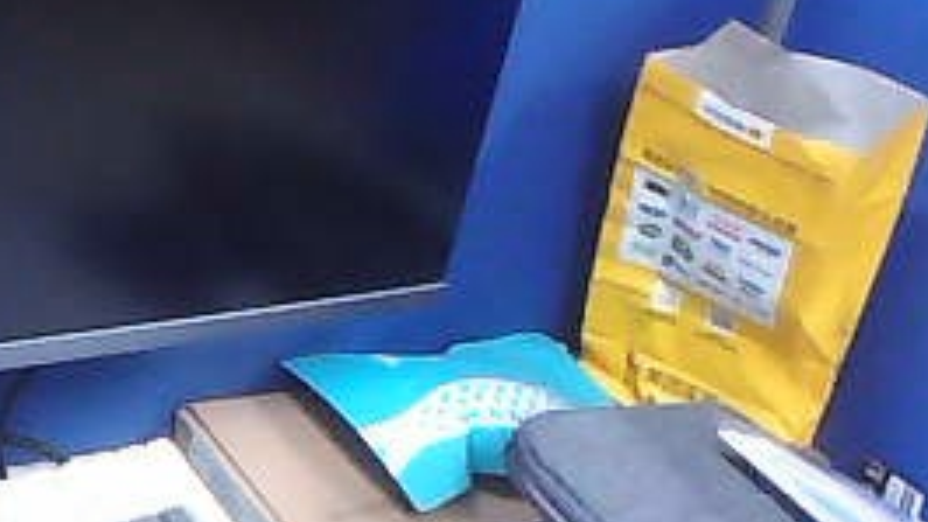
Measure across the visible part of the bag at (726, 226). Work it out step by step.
True span ≈ 17.3 cm
Edge pixels: (614, 189), (873, 275)
Span in pixels = √((873 - 614)² + (275 - 189)²) = 273 px
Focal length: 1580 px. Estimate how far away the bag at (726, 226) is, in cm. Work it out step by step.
Depth = focal length × true span / span in pixels = 1580 × 17.3 / 273 = 100.1 cm
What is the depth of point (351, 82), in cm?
80.8
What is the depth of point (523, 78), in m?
1.042
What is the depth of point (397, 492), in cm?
99.6
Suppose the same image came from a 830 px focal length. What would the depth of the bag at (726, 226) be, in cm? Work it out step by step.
Depth = focal length × true span / span in pixels = 830 × 17.3 / 273 = 52.6 cm
